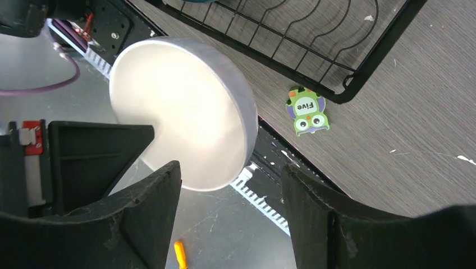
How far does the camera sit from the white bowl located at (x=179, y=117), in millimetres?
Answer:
Around 218 mm
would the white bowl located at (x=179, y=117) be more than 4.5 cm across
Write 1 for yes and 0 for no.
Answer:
1
